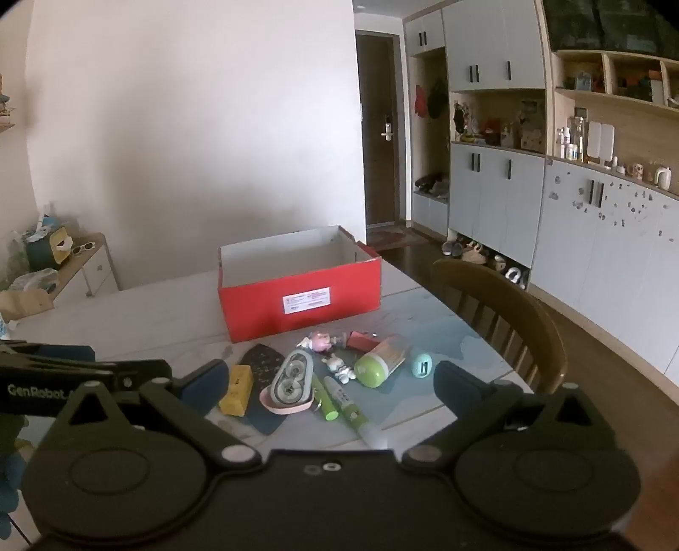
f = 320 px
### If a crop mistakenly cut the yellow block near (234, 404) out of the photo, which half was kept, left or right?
right

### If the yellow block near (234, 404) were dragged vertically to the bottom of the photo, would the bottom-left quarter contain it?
yes

